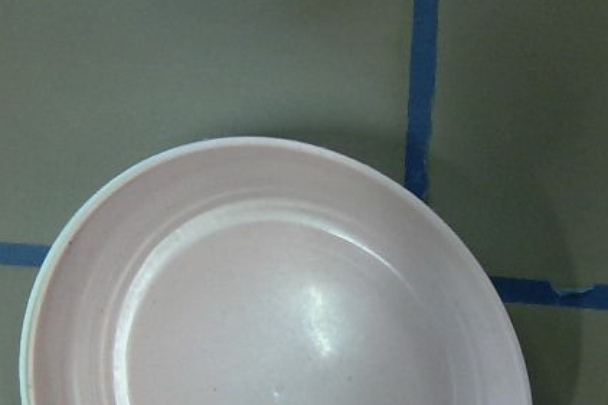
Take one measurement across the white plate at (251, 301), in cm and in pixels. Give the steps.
Real size ≈ 20.2 cm
Edge pixels: (20, 364), (523, 364)
Size in pixels = 523 − 20 = 503 px
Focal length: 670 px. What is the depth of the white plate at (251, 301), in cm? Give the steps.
Distance from the camera = focal length × real size ÷ size in pixels = 670 × 20.2 ÷ 503 = 26.9 cm
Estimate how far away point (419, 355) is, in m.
0.269
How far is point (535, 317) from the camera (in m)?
0.271
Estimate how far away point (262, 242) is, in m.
0.271
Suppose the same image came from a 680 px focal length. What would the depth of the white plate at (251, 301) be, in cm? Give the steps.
Distance from the camera = focal length × real size ÷ size in pixels = 680 × 20.2 ÷ 503 = 27.3 cm
